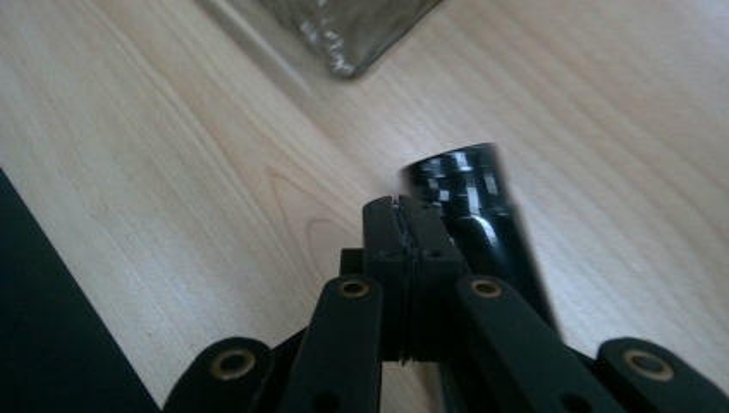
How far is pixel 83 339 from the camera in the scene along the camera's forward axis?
164 millimetres

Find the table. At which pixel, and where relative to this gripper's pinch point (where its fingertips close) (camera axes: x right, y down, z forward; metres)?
(174, 172), offset (-0.097, -0.022, 0.062)

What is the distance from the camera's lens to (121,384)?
0.522ft

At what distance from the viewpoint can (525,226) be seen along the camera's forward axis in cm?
15.7

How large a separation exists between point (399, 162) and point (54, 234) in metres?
0.17

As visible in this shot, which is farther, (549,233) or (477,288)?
(549,233)

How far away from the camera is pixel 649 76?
163 millimetres

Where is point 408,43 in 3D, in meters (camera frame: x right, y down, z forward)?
(0.021, -0.076, 0.175)

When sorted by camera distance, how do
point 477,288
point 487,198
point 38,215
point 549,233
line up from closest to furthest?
point 477,288 < point 487,198 < point 549,233 < point 38,215

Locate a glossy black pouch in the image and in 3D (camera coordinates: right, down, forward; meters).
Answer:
(468,202), at (0.030, -0.001, 0.107)

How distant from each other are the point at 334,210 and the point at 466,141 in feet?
0.22

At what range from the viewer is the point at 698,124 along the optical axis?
0.517 ft

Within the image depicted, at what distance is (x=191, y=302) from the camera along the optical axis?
0.16 meters

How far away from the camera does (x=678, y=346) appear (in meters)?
0.14

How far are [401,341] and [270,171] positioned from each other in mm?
115

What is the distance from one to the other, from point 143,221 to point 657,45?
245 mm

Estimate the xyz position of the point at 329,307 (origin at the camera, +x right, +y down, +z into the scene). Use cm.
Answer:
(-0.6, 1.8, 6.5)

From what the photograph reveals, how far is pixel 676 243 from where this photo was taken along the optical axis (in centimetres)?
15.1

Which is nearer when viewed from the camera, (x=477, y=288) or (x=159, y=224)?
(x=477, y=288)

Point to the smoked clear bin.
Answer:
(344, 35)
